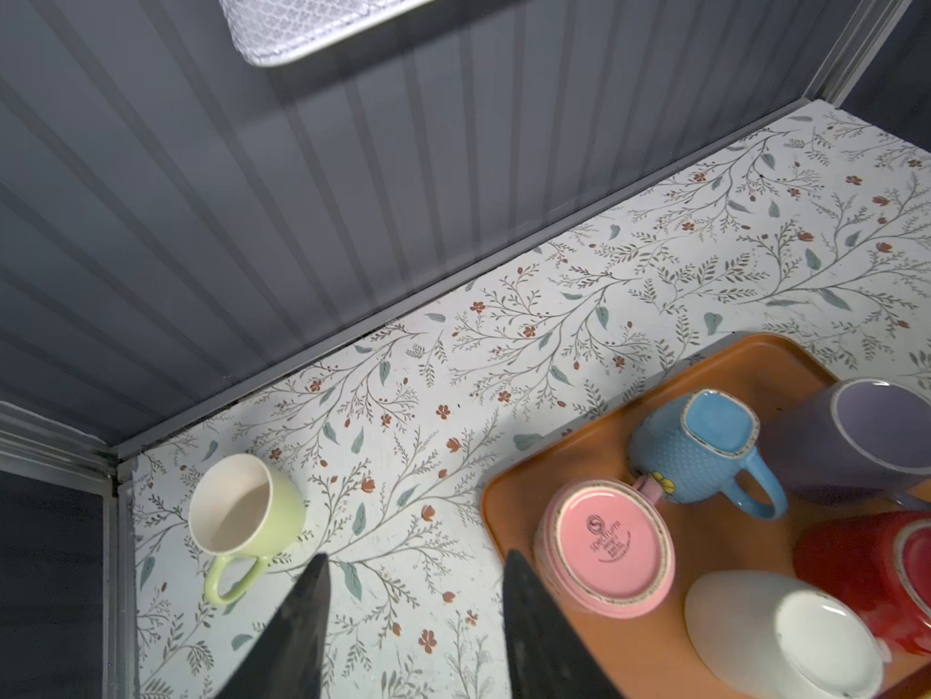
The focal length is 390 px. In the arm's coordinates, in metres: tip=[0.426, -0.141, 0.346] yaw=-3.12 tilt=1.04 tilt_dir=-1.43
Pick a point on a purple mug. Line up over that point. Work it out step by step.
Purple mug: at (866, 438)
Where the gripper would land: (483, 603)
Offset right in the picture ≈ 0.308 m
Offset up in the picture ≈ 0.096 m
Picture right, in the arm's axes = (cos(yaw), sin(yaw)) = (cos(-3.12), sin(-3.12)) = (-1.000, -0.022)
Picture up, in the arm's axes = (-sin(yaw), cos(yaw)) = (0.022, -1.000)
Move = offset right × picture right + offset up × picture up = 0.308 × (-1.000, -0.022) + 0.096 × (0.022, -1.000) = (-0.306, -0.103) m
Target = tip + move = (0.426, -0.141) + (-0.306, -0.103) = (0.120, -0.244) m
Distance to move = √((-0.306)² + (-0.103)²) = 0.323 m
Lined up before moving (within 0.02 m)? 0.323 ≥ 0.02, so no
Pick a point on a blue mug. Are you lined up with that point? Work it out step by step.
Blue mug: at (691, 447)
Where the gripper would land: (483, 603)
Offset right in the picture ≈ 0.179 m
Offset up in the picture ≈ 0.095 m
Picture right, in the arm's axes = (cos(yaw), sin(yaw)) = (cos(-3.12), sin(-3.12)) = (-1.000, -0.022)
Picture up, in the arm's axes = (-sin(yaw), cos(yaw)) = (0.022, -1.000)
Move = offset right × picture right + offset up × picture up = 0.179 × (-1.000, -0.022) + 0.095 × (0.022, -1.000) = (-0.177, -0.099) m
Target = tip + move = (0.426, -0.141) + (-0.177, -0.099) = (0.249, -0.240) m
Distance to move = √((-0.177)² + (-0.099)²) = 0.203 m
Lined up (within 0.02 m)? 0.203 ≥ 0.02, so no
